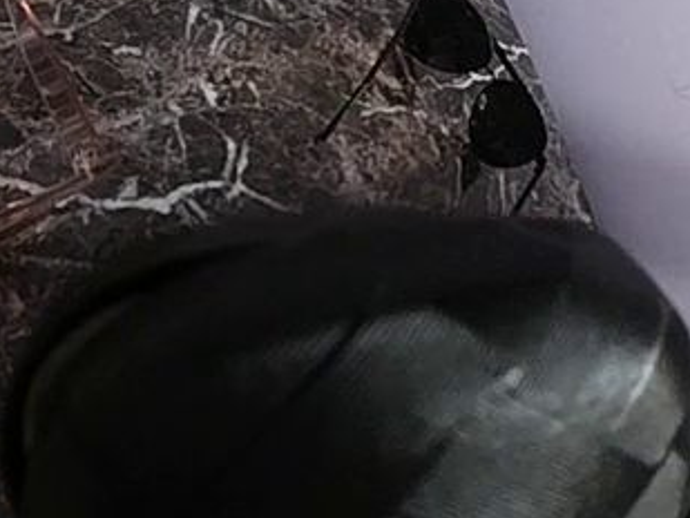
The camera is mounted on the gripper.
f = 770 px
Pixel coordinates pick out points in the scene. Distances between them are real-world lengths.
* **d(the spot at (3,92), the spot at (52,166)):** 3.6 cm
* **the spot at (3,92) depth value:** 27.7 cm
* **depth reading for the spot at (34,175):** 27.9 cm
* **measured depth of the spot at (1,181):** 26.7 cm
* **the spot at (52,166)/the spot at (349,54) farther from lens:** The spot at (349,54)
